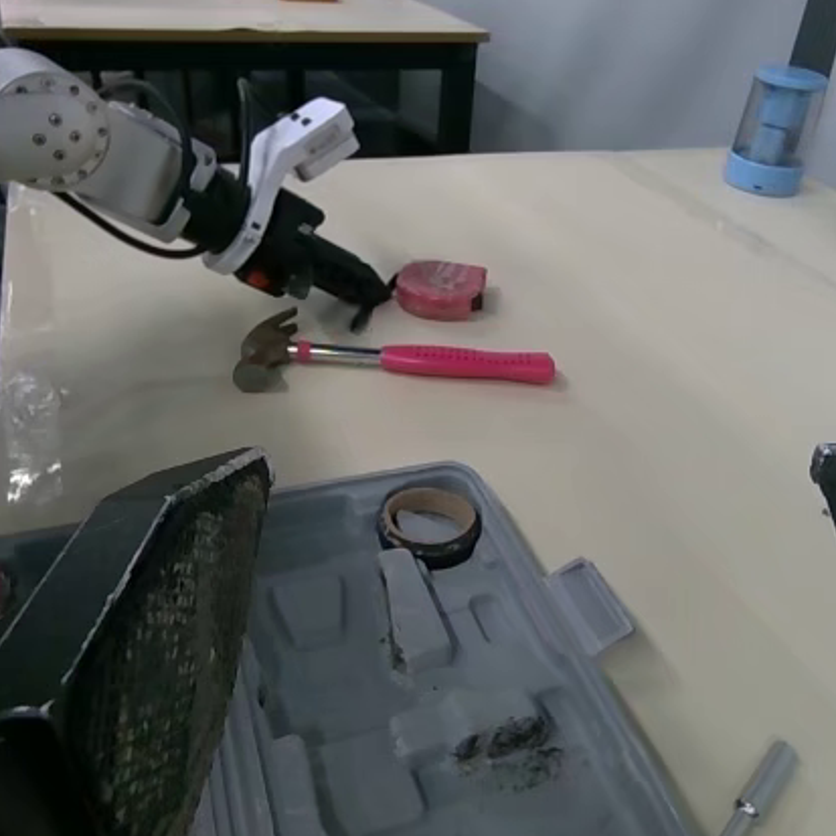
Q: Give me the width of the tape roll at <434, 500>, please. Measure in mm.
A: The tape roll at <434, 500> is roughly 44 millimetres across.
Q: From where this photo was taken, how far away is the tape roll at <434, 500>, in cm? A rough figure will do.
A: The camera is separated from the tape roll at <434, 500> by 35 centimetres.
